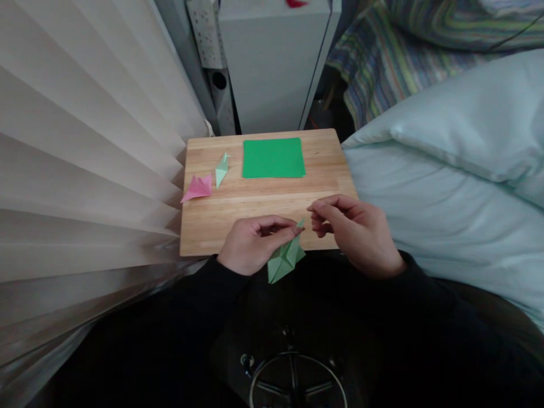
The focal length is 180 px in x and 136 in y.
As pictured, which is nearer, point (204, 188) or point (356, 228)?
point (356, 228)

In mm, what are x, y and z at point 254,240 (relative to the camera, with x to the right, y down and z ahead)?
(-20, 55, 202)

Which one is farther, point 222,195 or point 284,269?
point 222,195

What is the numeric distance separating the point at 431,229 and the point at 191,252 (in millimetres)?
448

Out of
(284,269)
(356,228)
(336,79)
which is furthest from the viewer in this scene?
(336,79)

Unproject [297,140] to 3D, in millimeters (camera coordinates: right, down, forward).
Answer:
(64, -220, 483)

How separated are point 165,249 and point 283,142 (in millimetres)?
462

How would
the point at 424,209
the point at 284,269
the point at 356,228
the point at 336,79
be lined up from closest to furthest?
the point at 356,228 < the point at 284,269 < the point at 424,209 < the point at 336,79

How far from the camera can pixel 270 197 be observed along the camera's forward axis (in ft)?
1.37

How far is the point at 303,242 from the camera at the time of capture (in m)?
0.38

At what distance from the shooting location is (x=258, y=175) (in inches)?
17.18

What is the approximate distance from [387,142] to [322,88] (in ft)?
3.21

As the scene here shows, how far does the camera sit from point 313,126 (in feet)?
3.34

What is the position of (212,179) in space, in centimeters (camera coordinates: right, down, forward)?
(-14.7, -8.1, 43.0)

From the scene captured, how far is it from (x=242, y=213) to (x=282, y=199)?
3.96 inches

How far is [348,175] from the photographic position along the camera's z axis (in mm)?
454

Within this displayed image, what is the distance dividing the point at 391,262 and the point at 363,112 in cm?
69.4

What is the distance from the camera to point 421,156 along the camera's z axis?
1.252ft

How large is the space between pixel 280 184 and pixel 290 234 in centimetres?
24.0

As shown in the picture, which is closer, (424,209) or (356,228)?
(356,228)

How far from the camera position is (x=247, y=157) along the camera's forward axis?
0.45 meters

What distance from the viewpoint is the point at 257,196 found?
41.7 centimetres

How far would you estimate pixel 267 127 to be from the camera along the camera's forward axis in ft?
2.38
